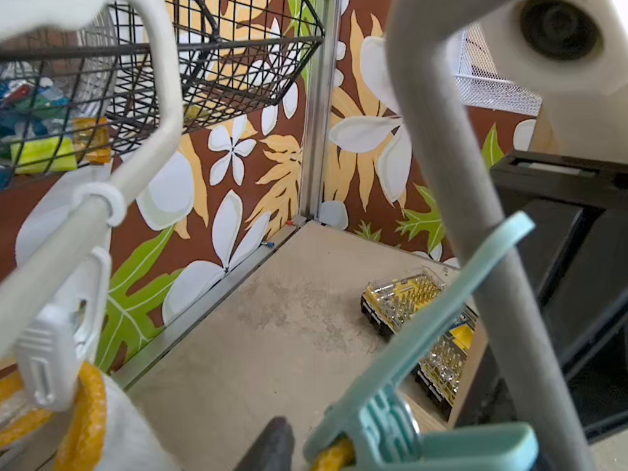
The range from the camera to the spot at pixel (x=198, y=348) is 490 millimeters.
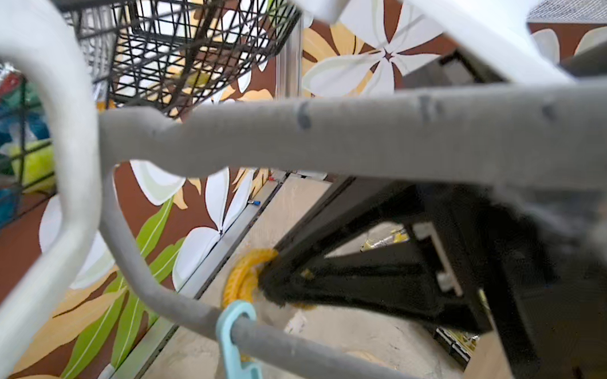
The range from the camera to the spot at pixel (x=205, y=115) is 80 millimeters.
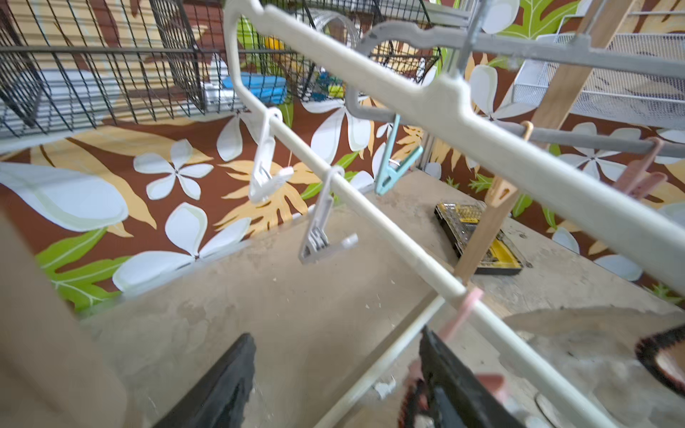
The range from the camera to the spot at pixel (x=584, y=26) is 223 millimeters.
